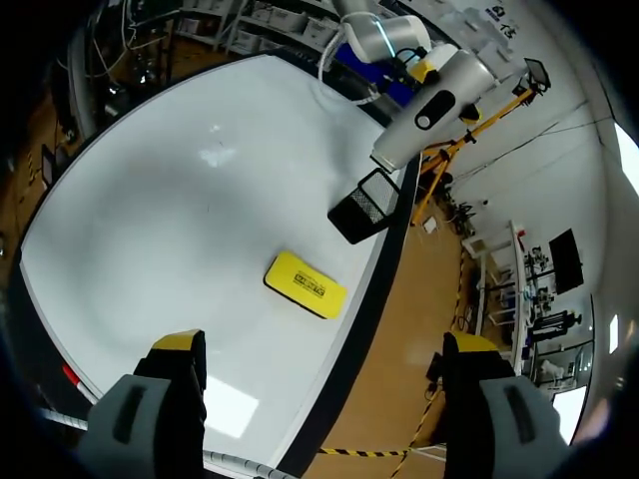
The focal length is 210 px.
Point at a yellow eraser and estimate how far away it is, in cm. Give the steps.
Location: (290, 276)
Endpoints: (273, 264), (341, 309)
Span in pixels = √((341 − 273)² + (309 − 264)²) = 82 px
Actual span ≈ 11.1 cm
Depth = focal length × actual span / span in pixels = 210 × 11.1 / 82 = 28.4 cm
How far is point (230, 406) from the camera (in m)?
0.188
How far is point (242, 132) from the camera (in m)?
0.329
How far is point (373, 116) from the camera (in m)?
0.571
